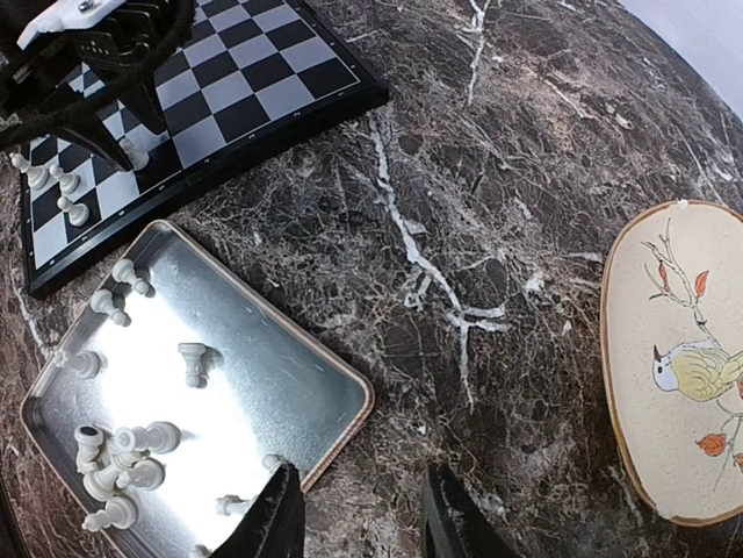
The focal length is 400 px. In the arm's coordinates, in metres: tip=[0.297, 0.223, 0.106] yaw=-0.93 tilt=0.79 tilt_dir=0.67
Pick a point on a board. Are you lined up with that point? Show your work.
Board: pixel (264, 78)
Spot straight below the gripper: (369, 451)
Offset right in the image ≈ -0.068 m
Offset up in the image ≈ 0.232 m
Image right, in the arm's axes = (cos(yaw), sin(yaw)) = (cos(-0.93), sin(-0.93)) = (0.598, -0.802)
Image up, in the arm's axes = (-sin(yaw), cos(yaw)) = (0.802, 0.598)
Move = offset right * image right + offset up * image up = -0.068 * (0.598, -0.802) + 0.232 * (0.802, 0.598) = (0.145, 0.193) m
New position = tip + move = (0.297, 0.223) + (0.145, 0.193) = (0.442, 0.416) m
Distance to move = sqrt(0.145^2 + 0.193^2) = 0.241 m
Lined up (within 0.02 m)? 0.241 >= 0.02, so no
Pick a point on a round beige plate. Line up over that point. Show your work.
Round beige plate: pixel (671, 295)
Spot straight below the gripper: (369, 451)
Offset right in the image ≈ 0.184 m
Offset up in the image ≈ 0.071 m
Image right, in the arm's axes = (cos(yaw), sin(yaw)) = (cos(-0.93), sin(-0.93)) = (0.598, -0.802)
Image up, in the arm's axes = (-sin(yaw), cos(yaw)) = (0.802, 0.598)
Move = offset right * image right + offset up * image up = 0.184 * (0.598, -0.802) + 0.071 * (0.802, 0.598) = (0.167, -0.105) m
New position = tip + move = (0.297, 0.223) + (0.167, -0.105) = (0.464, 0.118) m
Distance to move = sqrt(0.167^2 + (-0.105)^2) = 0.197 m
Lined up before the move (within 0.02 m)? 0.197 >= 0.02, so no
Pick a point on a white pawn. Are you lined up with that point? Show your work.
White pawn: pixel (122, 272)
Spot straight below the gripper: (369, 451)
Offset right in the image ≈ -0.143 m
Offset up in the image ≈ 0.092 m
Image right, in the arm's axes = (cos(yaw), sin(yaw)) = (cos(-0.93), sin(-0.93)) = (0.598, -0.802)
Image up, in the arm's axes = (-sin(yaw), cos(yaw)) = (0.802, 0.598)
Move = offset right * image right + offset up * image up = -0.143 * (0.598, -0.802) + 0.092 * (0.802, 0.598) = (-0.012, 0.170) m
New position = tip + move = (0.297, 0.223) + (-0.012, 0.170) = (0.285, 0.393) m
Distance to move = sqrt((-0.012)^2 + 0.170^2) = 0.170 m
Lined up (within 0.02 m)? 0.170 >= 0.02, so no
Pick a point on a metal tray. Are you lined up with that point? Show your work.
Metal tray: pixel (280, 395)
Spot straight below the gripper: (369, 451)
Offset right in the image ≈ -0.044 m
Offset up in the image ≈ 0.028 m
Image right, in the arm's axes = (cos(yaw), sin(yaw)) = (cos(-0.93), sin(-0.93)) = (0.598, -0.802)
Image up, in the arm's axes = (-sin(yaw), cos(yaw)) = (0.802, 0.598)
Move = offset right * image right + offset up * image up = -0.044 * (0.598, -0.802) + 0.028 * (0.802, 0.598) = (-0.004, 0.052) m
New position = tip + move = (0.297, 0.223) + (-0.004, 0.052) = (0.293, 0.275) m
Distance to move = sqrt((-0.004)^2 + 0.052^2) = 0.052 m
Lined up (within 0.02 m)? 0.052 >= 0.02, so no
